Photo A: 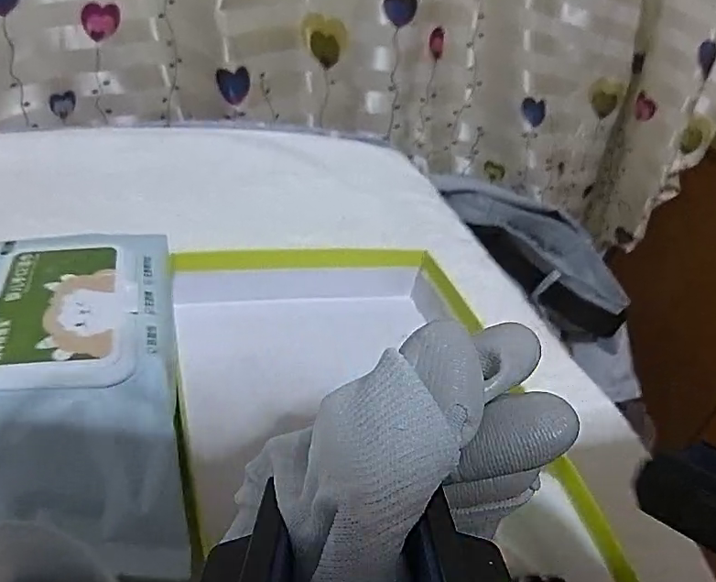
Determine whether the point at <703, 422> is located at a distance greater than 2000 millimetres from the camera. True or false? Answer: False
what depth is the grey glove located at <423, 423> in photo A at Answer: Approx. 103 millimetres
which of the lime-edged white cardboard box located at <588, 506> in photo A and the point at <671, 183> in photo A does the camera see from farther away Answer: The point at <671, 183> in photo A
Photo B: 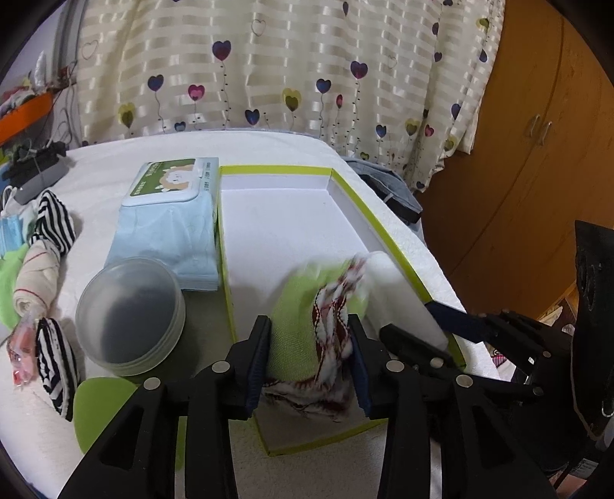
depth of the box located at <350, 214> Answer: Approx. 278 millimetres
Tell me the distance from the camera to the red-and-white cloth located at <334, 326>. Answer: Approx. 114 millimetres
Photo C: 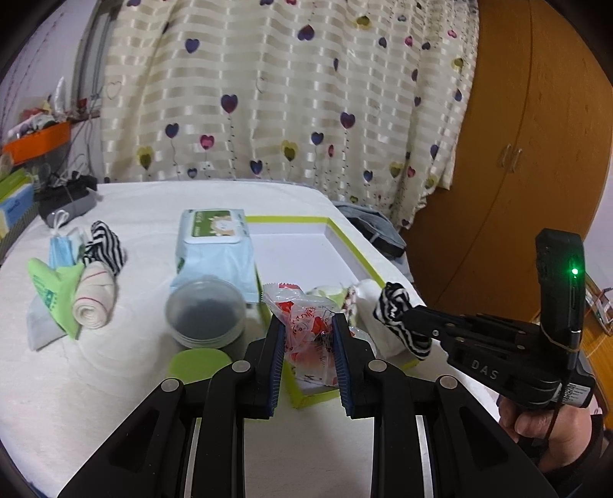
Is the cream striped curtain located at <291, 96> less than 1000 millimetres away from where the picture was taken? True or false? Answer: True
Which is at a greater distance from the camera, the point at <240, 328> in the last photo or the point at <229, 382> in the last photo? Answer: The point at <240, 328> in the last photo
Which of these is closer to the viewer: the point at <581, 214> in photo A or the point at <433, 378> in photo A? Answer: The point at <433, 378> in photo A
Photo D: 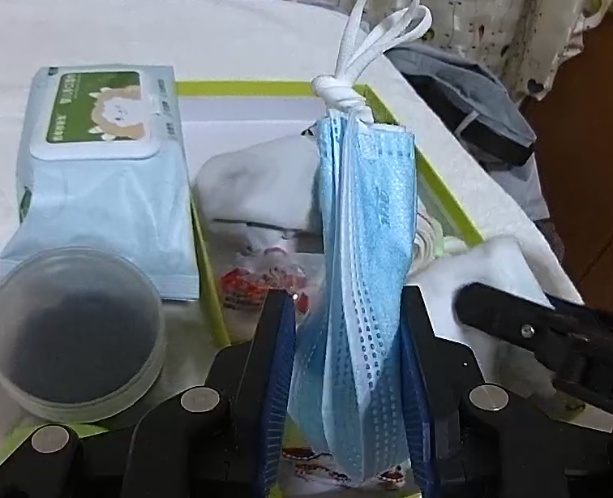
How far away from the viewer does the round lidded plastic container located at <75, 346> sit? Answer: Approx. 163 millimetres
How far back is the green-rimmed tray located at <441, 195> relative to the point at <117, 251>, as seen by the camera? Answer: Approx. 96 millimetres
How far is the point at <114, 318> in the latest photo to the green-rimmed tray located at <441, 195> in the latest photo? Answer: Approx. 212 millimetres
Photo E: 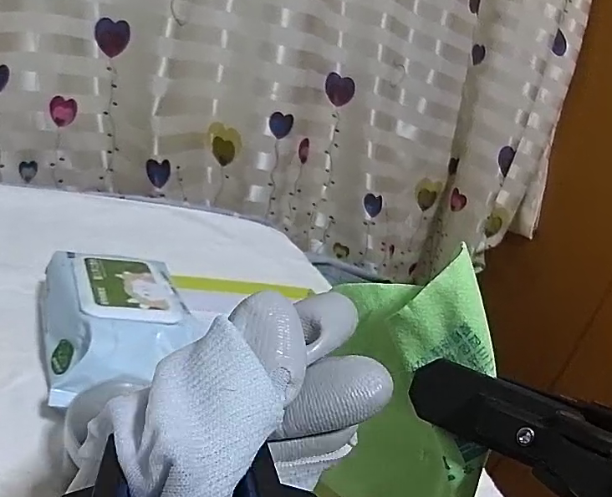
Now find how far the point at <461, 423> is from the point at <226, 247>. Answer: Approx. 495 millimetres
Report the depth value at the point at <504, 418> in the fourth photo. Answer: Approx. 75 millimetres
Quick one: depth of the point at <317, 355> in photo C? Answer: Approx. 115 millimetres
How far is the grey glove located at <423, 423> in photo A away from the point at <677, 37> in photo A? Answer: Approx. 901 millimetres
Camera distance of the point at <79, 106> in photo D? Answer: Approx. 228 millimetres
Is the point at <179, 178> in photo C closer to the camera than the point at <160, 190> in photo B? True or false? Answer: False
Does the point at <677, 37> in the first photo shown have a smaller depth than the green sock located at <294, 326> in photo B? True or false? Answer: False
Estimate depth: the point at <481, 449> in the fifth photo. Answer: Approx. 133 millimetres
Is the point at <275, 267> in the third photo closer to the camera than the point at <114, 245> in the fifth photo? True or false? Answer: True
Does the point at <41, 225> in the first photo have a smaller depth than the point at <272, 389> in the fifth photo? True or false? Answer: False
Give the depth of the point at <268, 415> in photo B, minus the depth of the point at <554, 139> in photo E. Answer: -939 millimetres
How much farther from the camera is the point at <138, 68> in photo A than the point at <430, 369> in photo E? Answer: 480 millimetres
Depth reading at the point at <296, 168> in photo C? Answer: Approx. 796 millimetres
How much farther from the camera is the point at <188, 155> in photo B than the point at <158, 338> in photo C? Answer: 134 millimetres
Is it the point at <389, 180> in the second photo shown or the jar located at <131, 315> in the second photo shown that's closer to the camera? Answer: The jar located at <131, 315> in the second photo shown
